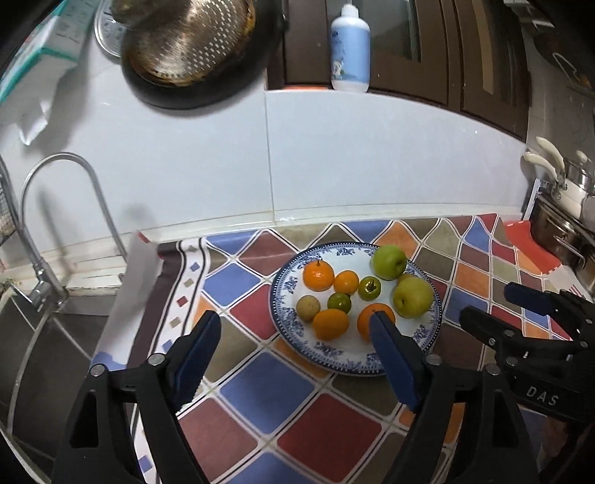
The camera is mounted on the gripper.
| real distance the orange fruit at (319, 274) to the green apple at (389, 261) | 3.7in |
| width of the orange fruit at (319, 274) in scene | 1.6in |
